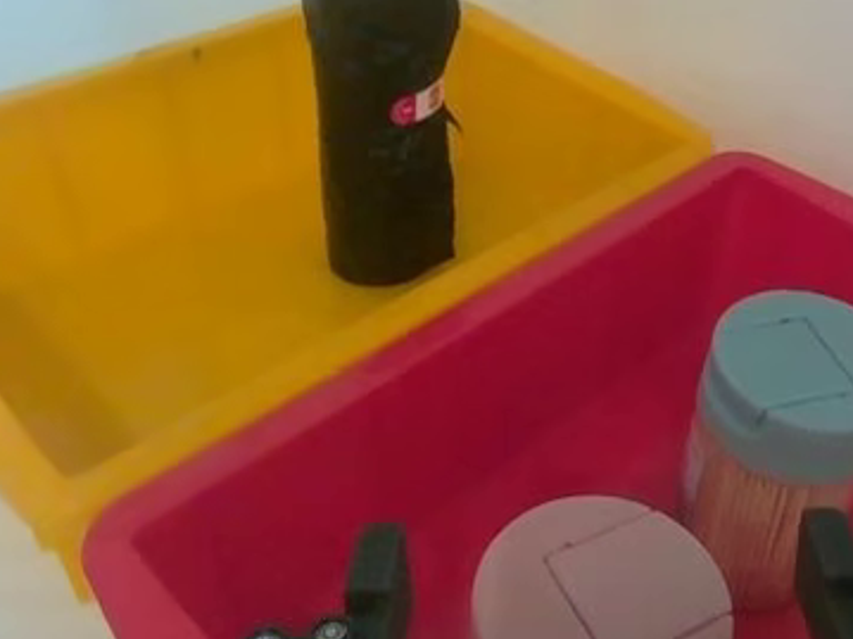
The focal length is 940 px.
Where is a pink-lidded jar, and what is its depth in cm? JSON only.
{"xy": [604, 599], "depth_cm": 17.5}
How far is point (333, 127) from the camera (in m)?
0.309
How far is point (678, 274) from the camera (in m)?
0.320
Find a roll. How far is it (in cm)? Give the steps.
Position in the image: (381, 34)
Endpoints: (309, 41), (456, 30)
Apparent size = √((456 − 309)² + (41 − 30)²) = 147 px
Physical size ≈ 4.6 cm
Distance = focal length × physical size ÷ apparent size = 940 × 4.6 ÷ 147 = 29.4 cm
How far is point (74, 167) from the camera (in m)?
0.341
